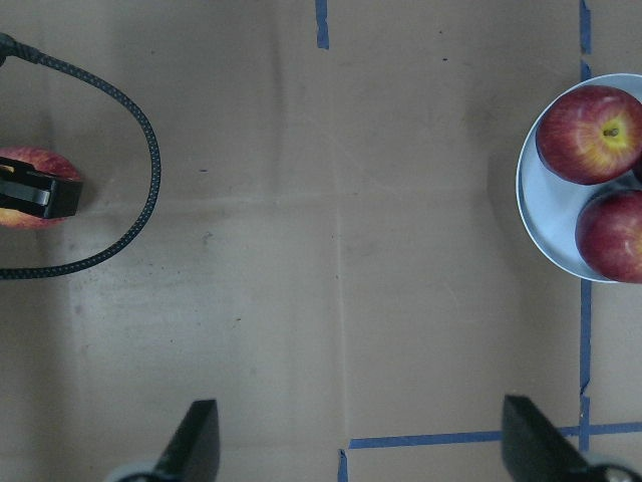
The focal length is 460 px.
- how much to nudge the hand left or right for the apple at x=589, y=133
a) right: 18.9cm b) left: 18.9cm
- a
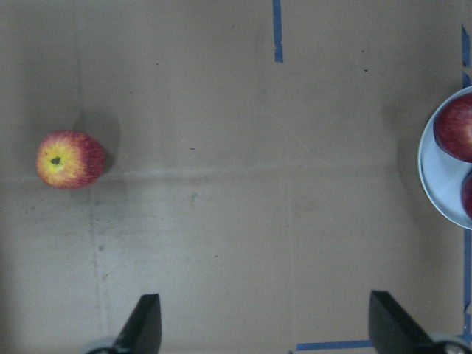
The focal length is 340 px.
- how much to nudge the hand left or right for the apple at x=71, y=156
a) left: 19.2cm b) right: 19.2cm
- a
